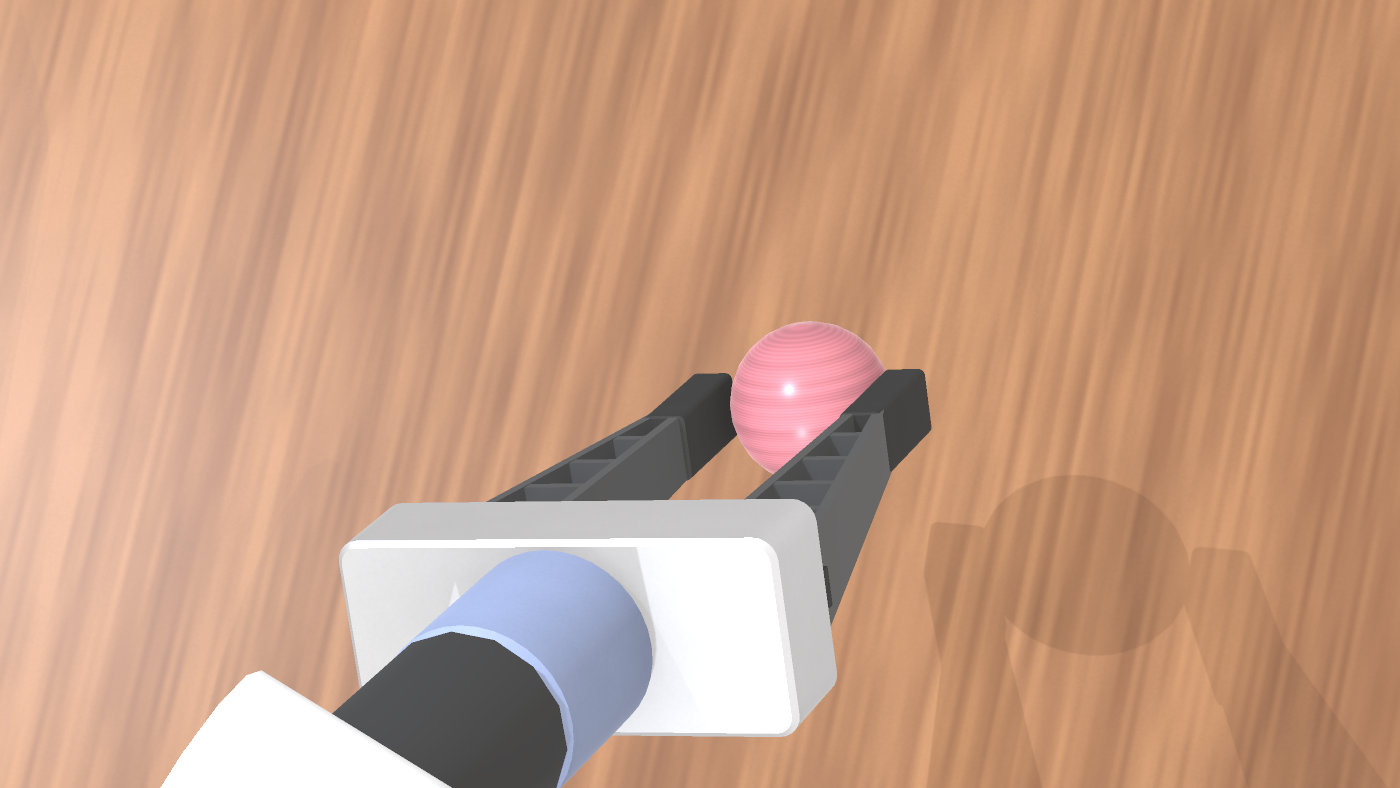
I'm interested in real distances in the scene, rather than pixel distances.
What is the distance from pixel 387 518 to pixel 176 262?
0.827 ft

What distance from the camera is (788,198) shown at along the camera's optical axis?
1193 millimetres

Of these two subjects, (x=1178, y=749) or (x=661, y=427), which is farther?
(x=1178, y=749)

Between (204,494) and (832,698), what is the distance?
0.168 meters

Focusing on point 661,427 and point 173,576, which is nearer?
point 661,427

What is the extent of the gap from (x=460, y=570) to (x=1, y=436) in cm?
28.0

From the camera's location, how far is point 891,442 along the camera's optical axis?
1033mm

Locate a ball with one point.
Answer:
(797, 388)

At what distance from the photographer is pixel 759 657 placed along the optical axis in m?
0.919

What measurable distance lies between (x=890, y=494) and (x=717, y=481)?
0.044 m

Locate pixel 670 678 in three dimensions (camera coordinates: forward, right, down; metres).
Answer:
(0.928, -0.006, 0.057)

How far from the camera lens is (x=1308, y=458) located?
1.179 m

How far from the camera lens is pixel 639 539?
0.922m

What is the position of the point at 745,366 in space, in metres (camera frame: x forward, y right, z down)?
(1.061, 0.010, -0.006)

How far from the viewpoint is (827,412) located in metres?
1.050

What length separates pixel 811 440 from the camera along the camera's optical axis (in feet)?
3.451

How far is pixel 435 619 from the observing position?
0.905 meters

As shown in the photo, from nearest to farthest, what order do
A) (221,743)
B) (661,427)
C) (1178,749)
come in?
1. (221,743)
2. (661,427)
3. (1178,749)
